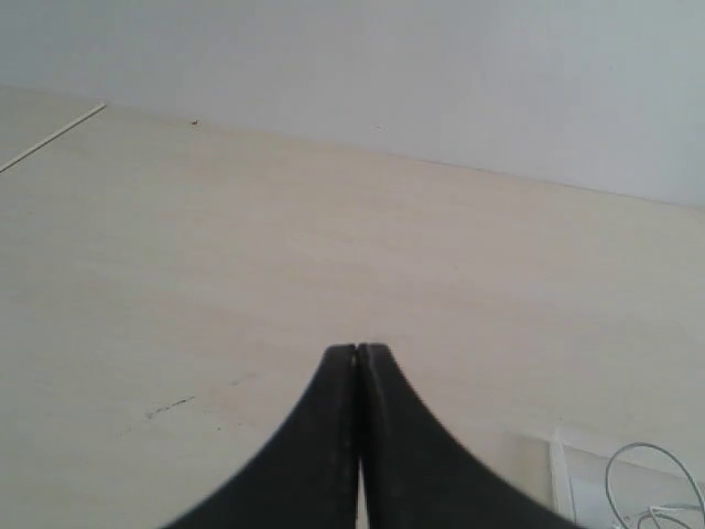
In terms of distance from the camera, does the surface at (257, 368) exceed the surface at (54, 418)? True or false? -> true
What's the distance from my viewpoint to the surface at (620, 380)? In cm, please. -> 39.2 centimetres
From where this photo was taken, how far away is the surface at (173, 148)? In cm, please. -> 62.0 centimetres
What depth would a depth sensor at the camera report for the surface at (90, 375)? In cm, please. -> 33.8 centimetres
